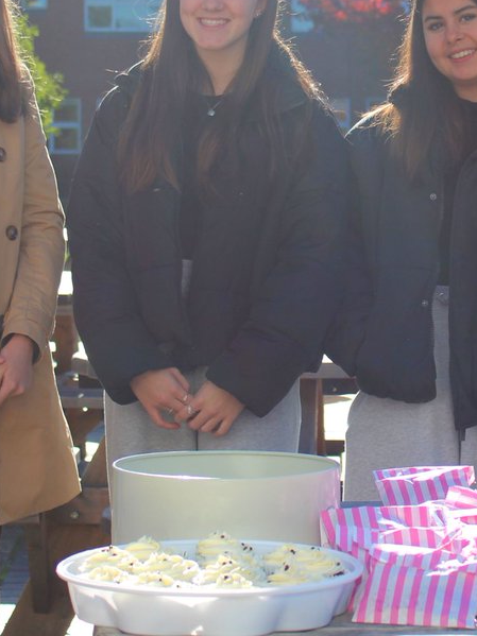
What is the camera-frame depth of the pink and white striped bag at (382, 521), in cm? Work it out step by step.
Edges: (321, 533), (445, 531)
Physical size across the view ≈ 20.1 cm
Size in the image = sqrt((445 - 321)^2 + (533 - 531)^2) = 124 px
Focal length ≈ 1390 px
Depth = focal length * physical size / size in the image = 1390 * 20.1 / 124 = 225.3 cm
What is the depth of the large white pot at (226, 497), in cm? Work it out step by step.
Edges: (109, 496), (341, 497)
Physical size across the view ≈ 37.6 cm
Size in the image = sqrt((341 - 109)^2 + (497 - 496)^2) = 232 px
Depth = focal length * physical size / size in the image = 1390 * 37.6 / 232 = 225.3 cm
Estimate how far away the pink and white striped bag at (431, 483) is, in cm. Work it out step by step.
Edges: (376, 488), (475, 483)
Physical size across the view ≈ 17.8 cm
Size in the image = sqrt((475 - 376)^2 + (488 - 483)^2) = 99 px
Depth = focal length * physical size / size in the image = 1390 * 17.8 / 99 = 249.9 cm
